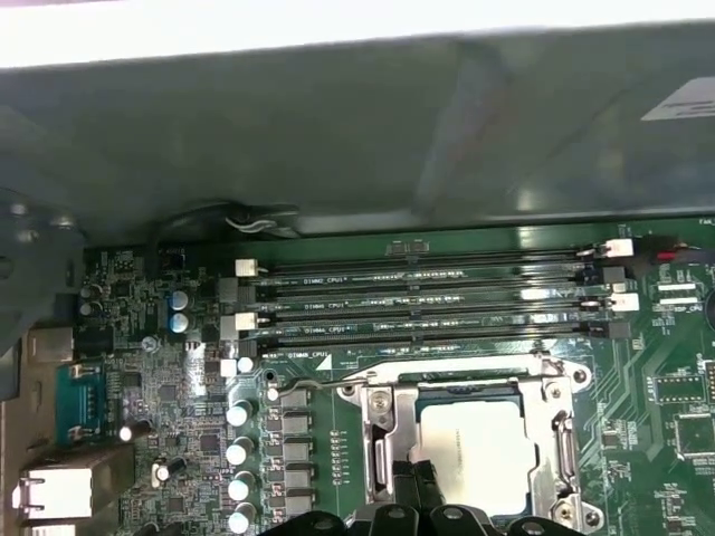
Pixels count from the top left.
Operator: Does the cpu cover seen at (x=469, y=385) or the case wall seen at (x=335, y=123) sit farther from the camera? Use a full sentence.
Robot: Comparing the case wall seen at (x=335, y=123) and the cpu cover seen at (x=469, y=385), the more distant object is the cpu cover.
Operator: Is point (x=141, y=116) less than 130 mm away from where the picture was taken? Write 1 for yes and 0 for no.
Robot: 1
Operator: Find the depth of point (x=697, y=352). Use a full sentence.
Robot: Relative to the camera, point (x=697, y=352) sits at a depth of 178 mm.
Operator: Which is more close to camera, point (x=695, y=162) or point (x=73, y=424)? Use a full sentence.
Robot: For point (x=695, y=162) versus point (x=73, y=424), closer to the camera is point (x=695, y=162).
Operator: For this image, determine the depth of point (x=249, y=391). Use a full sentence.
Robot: As far as I can tell, point (x=249, y=391) is 181 mm from the camera.
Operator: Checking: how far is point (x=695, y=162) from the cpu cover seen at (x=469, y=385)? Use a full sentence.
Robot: From point (x=695, y=162) to the cpu cover seen at (x=469, y=385) it is 106 mm.
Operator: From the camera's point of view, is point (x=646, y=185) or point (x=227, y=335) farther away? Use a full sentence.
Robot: Between point (x=227, y=335) and point (x=646, y=185), the one lying at greater depth is point (x=227, y=335).
